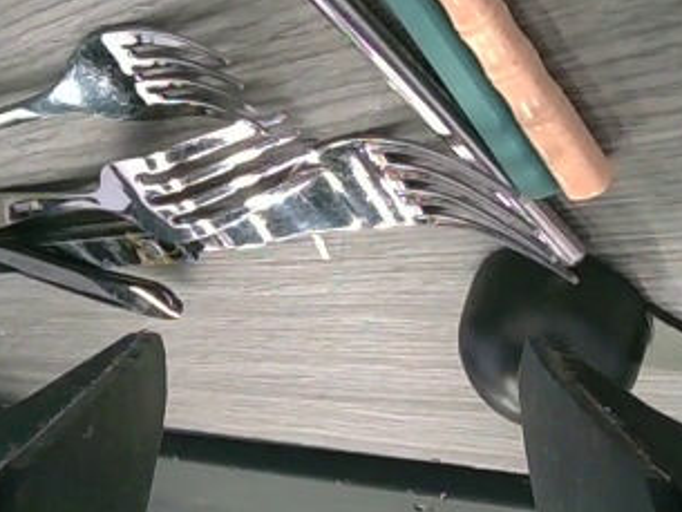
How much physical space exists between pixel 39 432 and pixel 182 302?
14.2 centimetres

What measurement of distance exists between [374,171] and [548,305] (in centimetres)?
4.2

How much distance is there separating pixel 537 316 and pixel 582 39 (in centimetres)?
5.7

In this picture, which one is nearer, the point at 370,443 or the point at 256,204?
the point at 256,204

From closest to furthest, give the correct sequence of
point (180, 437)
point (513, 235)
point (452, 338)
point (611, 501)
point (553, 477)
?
point (611, 501) < point (553, 477) < point (513, 235) < point (452, 338) < point (180, 437)

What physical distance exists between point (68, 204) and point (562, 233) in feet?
0.431

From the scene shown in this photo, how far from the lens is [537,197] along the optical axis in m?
0.150

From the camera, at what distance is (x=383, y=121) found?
163mm

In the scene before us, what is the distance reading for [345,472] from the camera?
1.009ft

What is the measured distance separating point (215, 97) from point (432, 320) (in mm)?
75

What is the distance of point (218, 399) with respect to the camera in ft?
1.000

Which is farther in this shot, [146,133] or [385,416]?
[385,416]

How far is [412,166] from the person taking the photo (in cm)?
16.4

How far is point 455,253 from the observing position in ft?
0.609

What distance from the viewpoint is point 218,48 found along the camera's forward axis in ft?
0.547

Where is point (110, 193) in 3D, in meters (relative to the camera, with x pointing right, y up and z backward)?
(-0.053, 0.015, -0.204)

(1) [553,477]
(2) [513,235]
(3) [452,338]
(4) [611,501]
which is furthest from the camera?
(3) [452,338]

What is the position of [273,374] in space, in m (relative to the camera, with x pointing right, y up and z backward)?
(-0.020, -0.036, -0.269)

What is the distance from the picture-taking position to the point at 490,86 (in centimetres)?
13.8

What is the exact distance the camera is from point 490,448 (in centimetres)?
24.7

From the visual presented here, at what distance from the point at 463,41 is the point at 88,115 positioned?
10.2 centimetres

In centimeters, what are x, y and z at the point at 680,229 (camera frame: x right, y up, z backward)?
(6.0, 0.5, -15.2)

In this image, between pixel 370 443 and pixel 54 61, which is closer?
pixel 54 61
